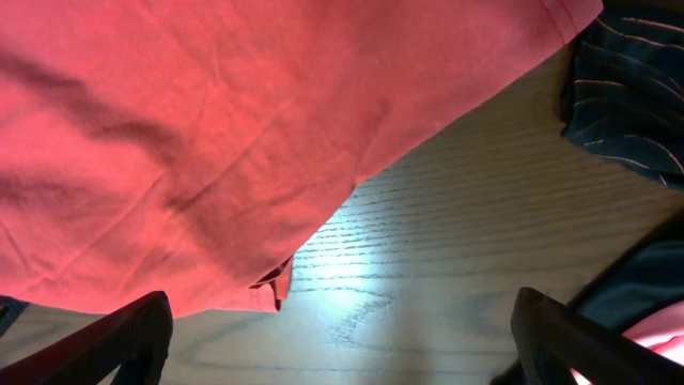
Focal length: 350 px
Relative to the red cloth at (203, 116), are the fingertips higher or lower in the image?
lower
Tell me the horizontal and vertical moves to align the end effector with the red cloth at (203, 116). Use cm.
left by 8.3, then up by 2.5
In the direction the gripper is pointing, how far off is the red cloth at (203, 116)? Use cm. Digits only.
13.9
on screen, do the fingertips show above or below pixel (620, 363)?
above
